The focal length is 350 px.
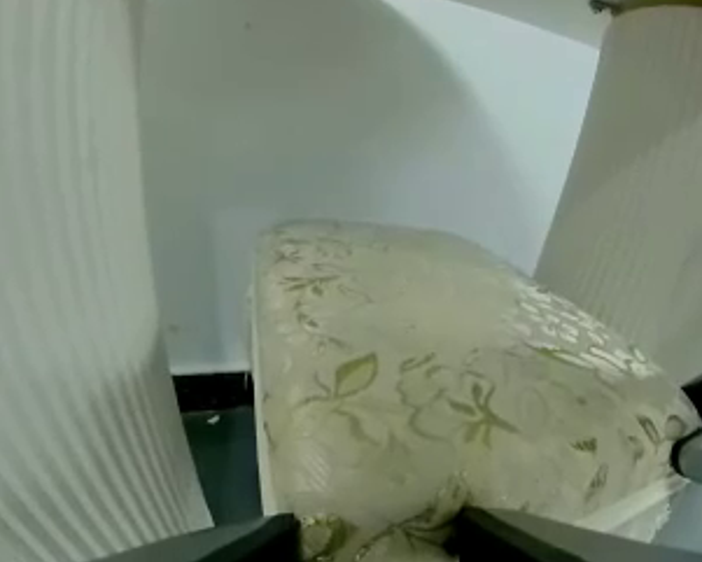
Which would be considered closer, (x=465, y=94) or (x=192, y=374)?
(x=465, y=94)

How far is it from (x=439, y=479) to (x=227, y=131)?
1.777 feet

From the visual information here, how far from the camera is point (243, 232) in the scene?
579mm

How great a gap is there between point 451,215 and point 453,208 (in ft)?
0.05

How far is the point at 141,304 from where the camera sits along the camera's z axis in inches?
9.58

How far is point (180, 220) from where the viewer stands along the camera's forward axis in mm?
541

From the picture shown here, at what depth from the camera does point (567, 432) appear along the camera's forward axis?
110mm

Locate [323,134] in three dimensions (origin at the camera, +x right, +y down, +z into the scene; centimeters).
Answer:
(-4.5, -23.1, 54.6)

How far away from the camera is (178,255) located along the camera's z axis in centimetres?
56.2

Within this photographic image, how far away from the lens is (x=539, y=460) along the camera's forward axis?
4.05 inches

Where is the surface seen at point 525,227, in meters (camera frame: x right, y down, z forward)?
(0.381, -0.128, 0.726)

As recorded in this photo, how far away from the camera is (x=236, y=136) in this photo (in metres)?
0.51

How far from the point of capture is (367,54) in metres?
0.51

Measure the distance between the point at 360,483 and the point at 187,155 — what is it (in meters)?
0.54

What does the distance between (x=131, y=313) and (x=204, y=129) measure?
1.213 feet

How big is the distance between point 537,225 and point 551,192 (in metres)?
0.08

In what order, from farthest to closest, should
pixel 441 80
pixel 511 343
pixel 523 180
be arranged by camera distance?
pixel 523 180, pixel 441 80, pixel 511 343

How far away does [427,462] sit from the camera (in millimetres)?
99

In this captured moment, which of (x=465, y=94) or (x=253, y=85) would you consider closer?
(x=253, y=85)

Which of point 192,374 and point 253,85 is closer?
point 253,85

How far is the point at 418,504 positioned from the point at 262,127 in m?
0.54

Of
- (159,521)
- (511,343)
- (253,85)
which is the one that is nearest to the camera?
(511,343)

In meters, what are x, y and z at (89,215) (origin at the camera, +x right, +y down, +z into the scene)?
(-0.140, -0.039, 0.170)
